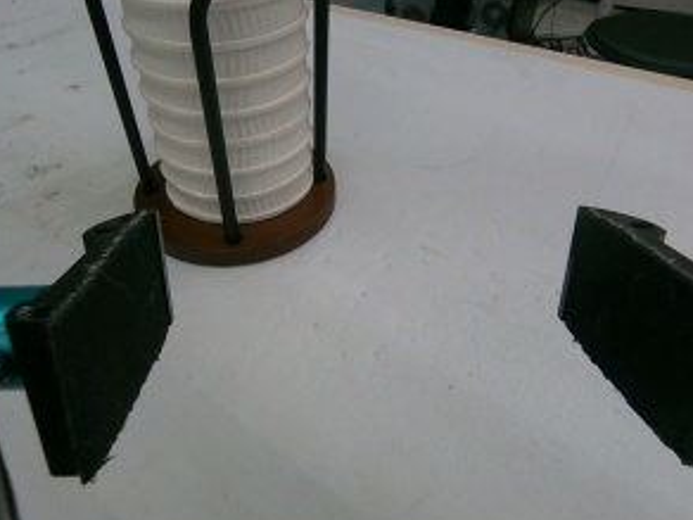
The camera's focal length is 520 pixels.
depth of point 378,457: 17.7 centimeters
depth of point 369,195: 28.7 centimeters
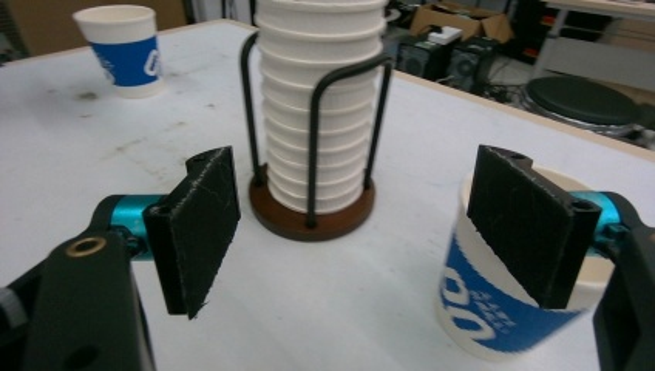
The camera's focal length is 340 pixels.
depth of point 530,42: 239.8 centimeters
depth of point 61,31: 155.7 centimeters
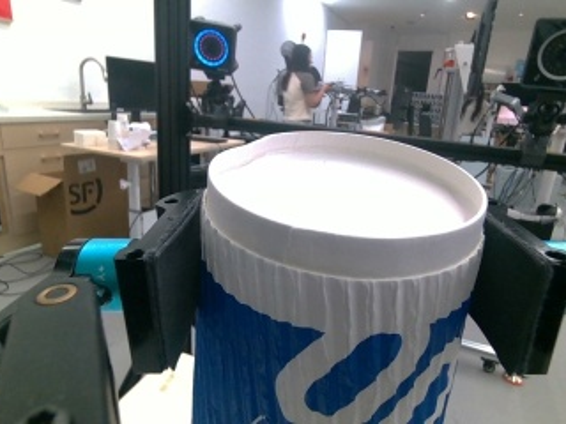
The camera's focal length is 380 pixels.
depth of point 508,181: 271.8 centimeters
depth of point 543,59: 71.9 centimeters
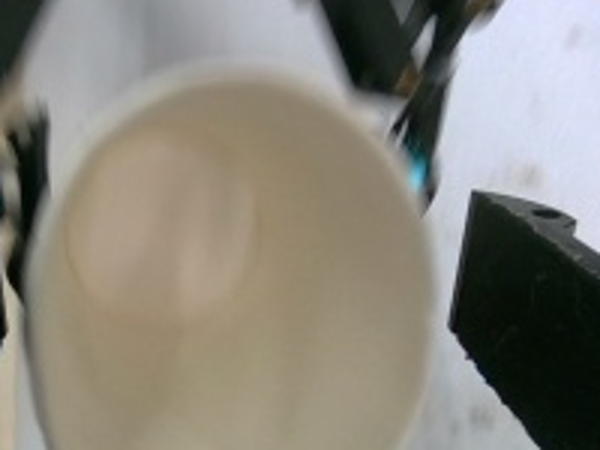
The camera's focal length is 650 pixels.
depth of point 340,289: 14.8 centimeters
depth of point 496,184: 28.8 centimeters
